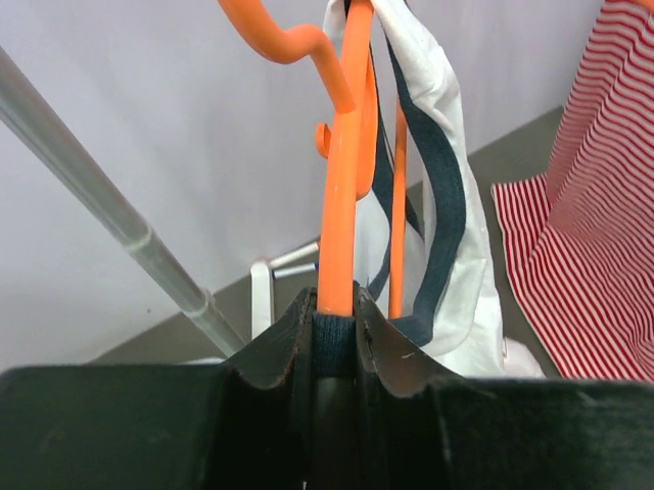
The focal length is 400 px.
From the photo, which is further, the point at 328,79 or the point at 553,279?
the point at 553,279

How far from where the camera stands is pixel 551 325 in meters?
0.523

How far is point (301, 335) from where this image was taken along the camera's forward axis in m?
0.097

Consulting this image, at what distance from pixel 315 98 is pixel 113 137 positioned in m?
0.229

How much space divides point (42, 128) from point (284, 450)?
0.193 metres

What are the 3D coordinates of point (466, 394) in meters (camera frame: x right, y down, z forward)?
(0.011, 0.012, 0.033)

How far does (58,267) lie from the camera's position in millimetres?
483

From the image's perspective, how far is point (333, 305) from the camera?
0.359 ft

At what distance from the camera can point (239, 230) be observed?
58.4 cm

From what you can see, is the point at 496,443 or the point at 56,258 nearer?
the point at 496,443

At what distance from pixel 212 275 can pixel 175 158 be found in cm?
22.5

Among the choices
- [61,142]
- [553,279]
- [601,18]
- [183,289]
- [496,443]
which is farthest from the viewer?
[553,279]

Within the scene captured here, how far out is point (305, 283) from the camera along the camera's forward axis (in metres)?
0.633

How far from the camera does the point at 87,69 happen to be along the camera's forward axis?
35.0 cm

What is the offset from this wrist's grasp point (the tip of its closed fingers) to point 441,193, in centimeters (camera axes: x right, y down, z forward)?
(5.6, -4.6, 5.8)

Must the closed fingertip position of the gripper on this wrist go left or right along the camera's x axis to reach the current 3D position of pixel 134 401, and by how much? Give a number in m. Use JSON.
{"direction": "left", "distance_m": 0.017}

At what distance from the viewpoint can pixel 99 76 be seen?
35.8cm

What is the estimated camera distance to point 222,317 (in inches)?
15.03

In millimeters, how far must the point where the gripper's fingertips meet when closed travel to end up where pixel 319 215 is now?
502

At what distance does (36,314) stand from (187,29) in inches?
16.38

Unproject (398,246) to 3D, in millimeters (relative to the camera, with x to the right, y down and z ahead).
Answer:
(34, 0, 207)

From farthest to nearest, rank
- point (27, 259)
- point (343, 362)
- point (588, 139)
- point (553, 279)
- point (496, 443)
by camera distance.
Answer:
point (553, 279) > point (27, 259) > point (588, 139) > point (343, 362) > point (496, 443)

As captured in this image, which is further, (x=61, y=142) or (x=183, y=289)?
(x=183, y=289)

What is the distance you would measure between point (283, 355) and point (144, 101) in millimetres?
393

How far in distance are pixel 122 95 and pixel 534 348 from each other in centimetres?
55.9

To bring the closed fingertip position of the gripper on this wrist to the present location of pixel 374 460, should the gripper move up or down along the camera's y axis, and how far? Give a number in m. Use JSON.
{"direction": "down", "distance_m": 0.017}

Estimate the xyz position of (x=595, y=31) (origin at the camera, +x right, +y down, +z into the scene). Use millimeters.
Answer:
(244, -199, 366)
